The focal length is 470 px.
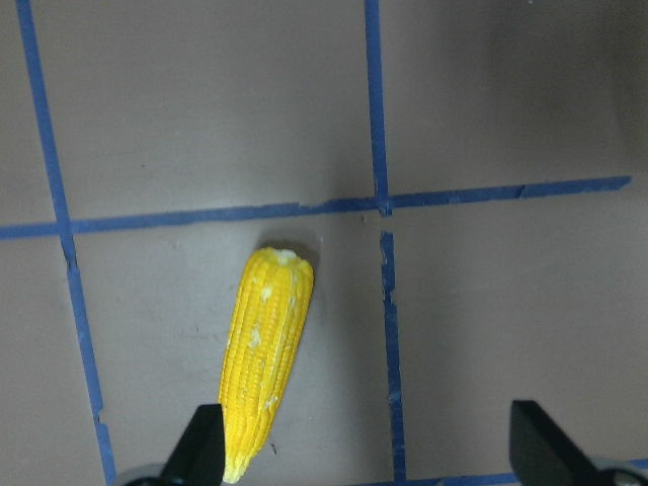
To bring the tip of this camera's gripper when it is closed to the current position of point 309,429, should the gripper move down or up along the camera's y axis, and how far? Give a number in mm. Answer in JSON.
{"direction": "down", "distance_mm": 95}

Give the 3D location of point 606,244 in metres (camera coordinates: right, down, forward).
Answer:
(0.213, 0.000, 0.356)

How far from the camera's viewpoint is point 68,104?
1.091ft

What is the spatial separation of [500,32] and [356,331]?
0.240m

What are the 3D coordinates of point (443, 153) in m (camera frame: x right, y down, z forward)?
(0.085, -0.067, 0.342)

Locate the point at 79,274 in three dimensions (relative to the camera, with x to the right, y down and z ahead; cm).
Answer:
(-18.9, 2.3, 35.8)

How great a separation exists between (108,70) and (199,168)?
0.091m

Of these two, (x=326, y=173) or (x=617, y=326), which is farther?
(x=617, y=326)

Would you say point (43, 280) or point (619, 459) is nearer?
point (43, 280)

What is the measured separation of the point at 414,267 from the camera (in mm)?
359

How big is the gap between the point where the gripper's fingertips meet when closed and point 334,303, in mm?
205

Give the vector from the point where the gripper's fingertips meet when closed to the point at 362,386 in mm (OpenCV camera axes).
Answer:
(17, 57, 218)

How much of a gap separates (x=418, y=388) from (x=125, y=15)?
0.351 m

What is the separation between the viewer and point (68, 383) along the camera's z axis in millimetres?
376

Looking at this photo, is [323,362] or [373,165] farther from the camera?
[323,362]

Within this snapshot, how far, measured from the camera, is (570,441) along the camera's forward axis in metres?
0.118

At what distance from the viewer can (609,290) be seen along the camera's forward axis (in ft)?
1.193

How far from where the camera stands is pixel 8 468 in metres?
0.391

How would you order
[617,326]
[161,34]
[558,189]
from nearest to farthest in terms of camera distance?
[161,34]
[558,189]
[617,326]

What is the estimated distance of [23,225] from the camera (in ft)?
1.148

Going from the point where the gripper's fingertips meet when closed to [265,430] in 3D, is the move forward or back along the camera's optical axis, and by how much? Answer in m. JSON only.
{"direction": "forward", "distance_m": 0.183}

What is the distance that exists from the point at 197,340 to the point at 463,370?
0.212 m

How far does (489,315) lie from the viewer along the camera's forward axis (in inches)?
14.45

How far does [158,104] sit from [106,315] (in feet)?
0.544

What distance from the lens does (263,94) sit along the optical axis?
0.333m

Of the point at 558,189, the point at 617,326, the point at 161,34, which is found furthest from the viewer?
the point at 617,326

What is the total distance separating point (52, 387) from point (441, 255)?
1.073ft
